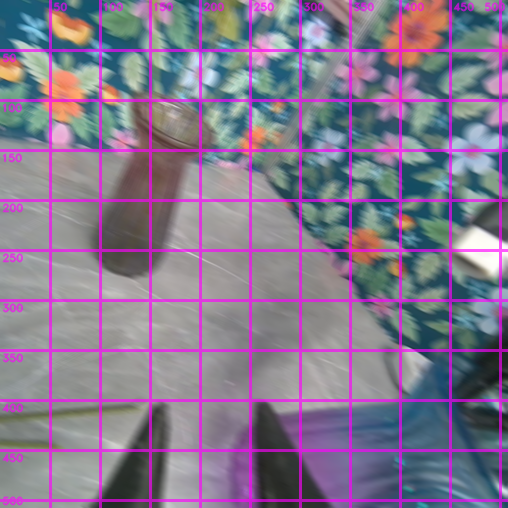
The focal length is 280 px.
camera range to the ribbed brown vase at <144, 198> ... 34.5cm.
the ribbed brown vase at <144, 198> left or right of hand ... Left.
